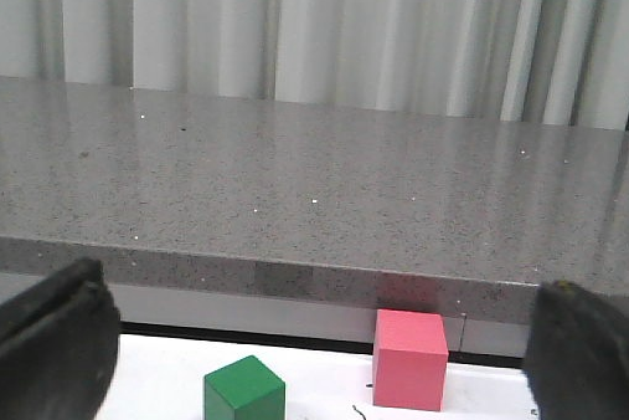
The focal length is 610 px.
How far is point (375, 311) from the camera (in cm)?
59.0
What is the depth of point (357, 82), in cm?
117.9
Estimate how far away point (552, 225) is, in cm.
70.1
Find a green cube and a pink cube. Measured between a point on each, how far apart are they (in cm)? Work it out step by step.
Green cube: pixel (243, 393), depth ~ 47.0 cm
Pink cube: pixel (408, 359), depth ~ 51.8 cm
Difference across the image ~ 13.3 cm
Depth difference = 51.8 - 47.0 = 4.8 cm
Total distance = sqrt(difference across the image**2 + depth difference**2) = sqrt(13.3**2 + 4.8**2) = 14.1 cm
